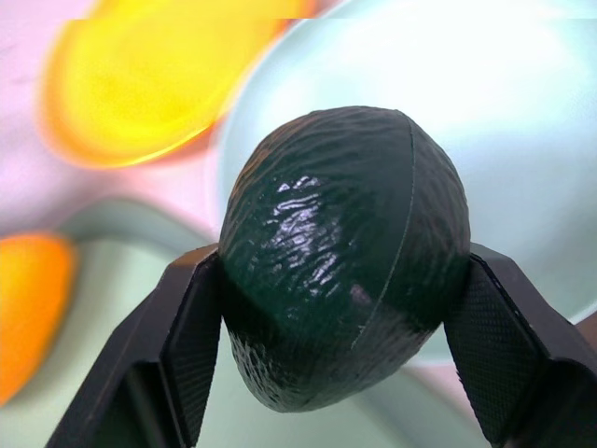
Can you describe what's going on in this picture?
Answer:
A gripper with two black fingers is holding a shiny, dark green rounded object that looks like an avocado, close to the camera. Behind it, out of focus, are a pale blue round dish, a pale green surface or dish, and a yellow item and an orange item on a pinkish surface.
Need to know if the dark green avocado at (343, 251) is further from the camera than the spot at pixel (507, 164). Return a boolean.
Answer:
False
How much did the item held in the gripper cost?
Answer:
I can't tell its price from a photo.
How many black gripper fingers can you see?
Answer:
Two.
